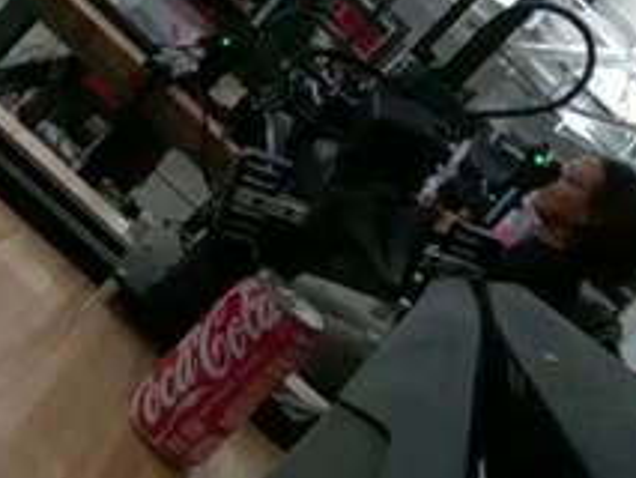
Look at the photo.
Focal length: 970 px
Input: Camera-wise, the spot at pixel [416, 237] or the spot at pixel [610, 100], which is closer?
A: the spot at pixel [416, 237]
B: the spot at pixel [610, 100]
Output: A
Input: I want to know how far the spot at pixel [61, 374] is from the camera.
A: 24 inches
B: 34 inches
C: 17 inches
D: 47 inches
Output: A
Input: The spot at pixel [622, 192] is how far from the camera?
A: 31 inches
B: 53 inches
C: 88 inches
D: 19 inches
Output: C
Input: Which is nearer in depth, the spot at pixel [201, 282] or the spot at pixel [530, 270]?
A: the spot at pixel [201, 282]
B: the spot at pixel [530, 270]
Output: A
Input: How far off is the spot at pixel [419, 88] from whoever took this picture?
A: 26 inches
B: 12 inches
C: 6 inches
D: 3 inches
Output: A
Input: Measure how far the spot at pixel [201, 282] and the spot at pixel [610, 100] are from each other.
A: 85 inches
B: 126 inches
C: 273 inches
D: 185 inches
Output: D
